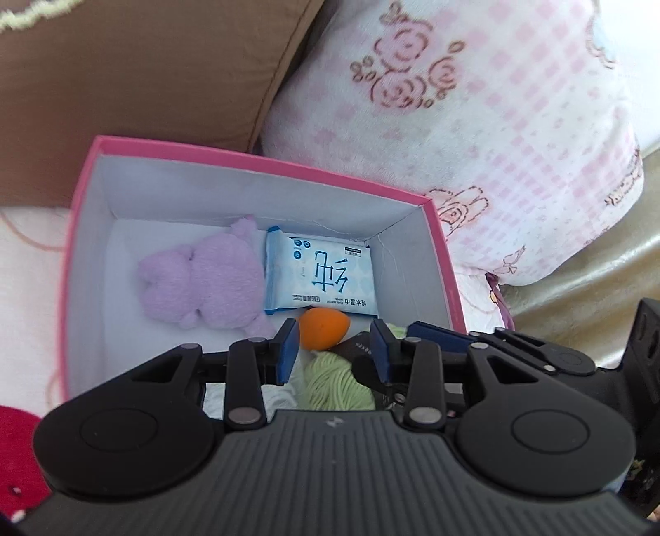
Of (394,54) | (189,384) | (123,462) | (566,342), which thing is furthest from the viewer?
(566,342)

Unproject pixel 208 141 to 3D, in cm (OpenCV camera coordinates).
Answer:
(-8.5, -7.7, 18.8)

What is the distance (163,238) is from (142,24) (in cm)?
18.1

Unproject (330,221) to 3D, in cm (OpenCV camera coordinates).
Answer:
(-0.2, -3.1, 29.6)

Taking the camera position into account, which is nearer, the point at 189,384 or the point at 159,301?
the point at 189,384

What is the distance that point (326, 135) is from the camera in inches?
8.98

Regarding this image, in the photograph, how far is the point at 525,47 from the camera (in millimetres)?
156

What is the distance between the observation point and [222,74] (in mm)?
152

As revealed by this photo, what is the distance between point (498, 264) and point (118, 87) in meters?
0.509

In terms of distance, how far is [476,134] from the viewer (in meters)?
0.228

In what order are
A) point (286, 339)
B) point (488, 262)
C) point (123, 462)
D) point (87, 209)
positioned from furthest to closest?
1. point (488, 262)
2. point (87, 209)
3. point (286, 339)
4. point (123, 462)

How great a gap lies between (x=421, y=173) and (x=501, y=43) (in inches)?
5.45

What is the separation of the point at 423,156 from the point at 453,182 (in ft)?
0.169

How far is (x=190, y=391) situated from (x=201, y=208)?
194 mm

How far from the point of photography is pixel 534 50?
157 mm

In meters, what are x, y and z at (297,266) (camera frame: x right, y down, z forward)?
(-0.032, 0.011, 0.278)

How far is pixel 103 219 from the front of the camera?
18.5 cm

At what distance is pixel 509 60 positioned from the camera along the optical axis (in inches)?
6.60

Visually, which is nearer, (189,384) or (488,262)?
(189,384)

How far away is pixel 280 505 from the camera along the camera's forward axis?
3.7cm

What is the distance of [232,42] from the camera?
137 millimetres

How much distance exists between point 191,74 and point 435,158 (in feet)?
0.664

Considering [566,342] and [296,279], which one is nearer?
[296,279]
